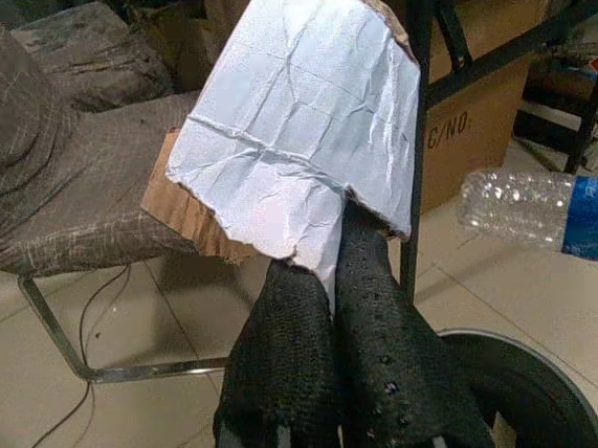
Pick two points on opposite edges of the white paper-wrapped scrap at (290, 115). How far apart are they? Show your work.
Actual span ≈ 5.3 cm
Edge pixels: (215, 67), (410, 193)
Span in pixels = sqrt((410 - 215)^2 + (193 - 67)^2) = 232 px
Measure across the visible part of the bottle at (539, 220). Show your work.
Actual span ≈ 4.6 cm
Edge pixels: (536, 246), (546, 173)
Span in pixels = sqrt((546 - 536)^2 + (246 - 173)^2) = 74 px
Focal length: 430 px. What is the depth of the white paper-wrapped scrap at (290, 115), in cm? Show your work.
Distance = focal length * actual span / span in pixels = 430 * 5.3 / 232 = 9.8 cm
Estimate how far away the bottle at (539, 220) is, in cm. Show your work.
Distance = focal length * actual span / span in pixels = 430 * 4.6 / 74 = 26.7 cm
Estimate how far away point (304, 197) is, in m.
0.09
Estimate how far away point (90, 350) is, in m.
0.90
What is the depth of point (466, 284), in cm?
89.6
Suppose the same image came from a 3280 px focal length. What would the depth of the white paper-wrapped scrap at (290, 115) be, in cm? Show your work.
Distance = focal length * actual span / span in pixels = 3280 * 5.3 / 232 = 74.9 cm
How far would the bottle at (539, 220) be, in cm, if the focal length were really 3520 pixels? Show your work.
Distance = focal length * actual span / span in pixels = 3520 * 4.6 / 74 = 218.8 cm
